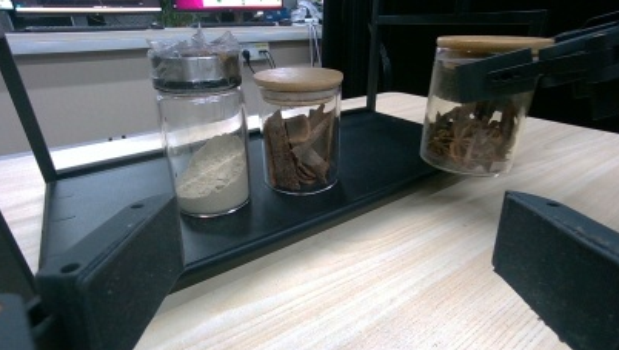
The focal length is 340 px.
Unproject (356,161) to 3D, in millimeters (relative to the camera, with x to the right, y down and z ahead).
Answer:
(46, -13, 325)

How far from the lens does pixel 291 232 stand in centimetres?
21.4

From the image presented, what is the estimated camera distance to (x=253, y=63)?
5.406 ft

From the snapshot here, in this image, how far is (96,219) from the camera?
0.763 ft

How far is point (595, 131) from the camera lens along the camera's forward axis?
0.42m

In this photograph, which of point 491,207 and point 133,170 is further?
point 133,170

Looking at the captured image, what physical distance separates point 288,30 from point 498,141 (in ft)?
5.40

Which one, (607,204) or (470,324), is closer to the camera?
(470,324)

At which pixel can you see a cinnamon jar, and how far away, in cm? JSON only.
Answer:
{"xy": [301, 131], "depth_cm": 24.2}

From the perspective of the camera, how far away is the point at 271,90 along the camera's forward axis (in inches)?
9.14

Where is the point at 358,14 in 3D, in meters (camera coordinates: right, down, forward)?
(0.201, -0.662, 1.385)

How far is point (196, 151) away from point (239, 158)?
3.0 centimetres

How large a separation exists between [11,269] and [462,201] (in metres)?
0.28

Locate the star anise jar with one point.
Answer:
(471, 110)

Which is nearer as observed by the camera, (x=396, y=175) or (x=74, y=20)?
(x=396, y=175)

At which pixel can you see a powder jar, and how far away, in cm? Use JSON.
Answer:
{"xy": [204, 133], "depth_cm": 20.8}

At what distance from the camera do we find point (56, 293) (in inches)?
1.95

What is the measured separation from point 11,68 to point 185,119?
164 millimetres

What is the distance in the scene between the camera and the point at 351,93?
59.78 inches

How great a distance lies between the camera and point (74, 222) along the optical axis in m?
0.23
